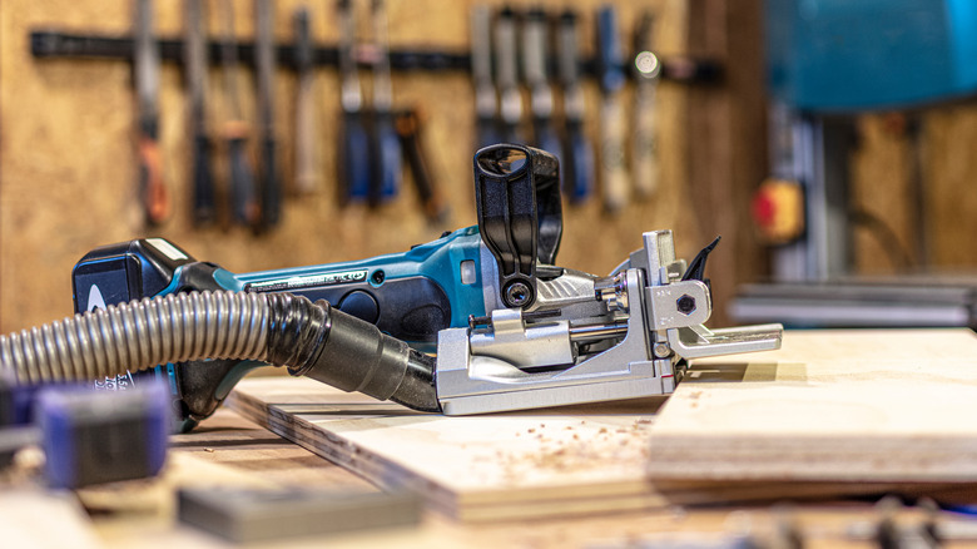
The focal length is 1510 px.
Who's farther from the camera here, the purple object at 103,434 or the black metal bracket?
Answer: the black metal bracket
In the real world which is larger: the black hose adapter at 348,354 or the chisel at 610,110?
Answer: It's the chisel.
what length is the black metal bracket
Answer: Probably 77.4 cm.
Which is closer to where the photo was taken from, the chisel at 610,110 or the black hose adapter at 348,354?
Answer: That would be the black hose adapter.
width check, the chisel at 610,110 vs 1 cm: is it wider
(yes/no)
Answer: yes
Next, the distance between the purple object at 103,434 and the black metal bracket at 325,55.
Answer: 113.2 cm or so.
